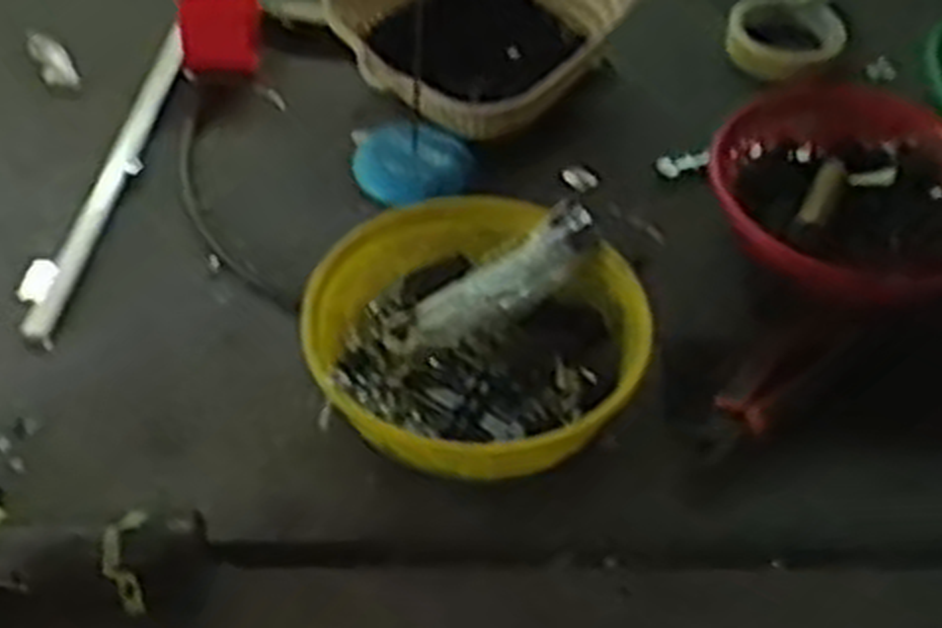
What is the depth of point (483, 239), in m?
0.650
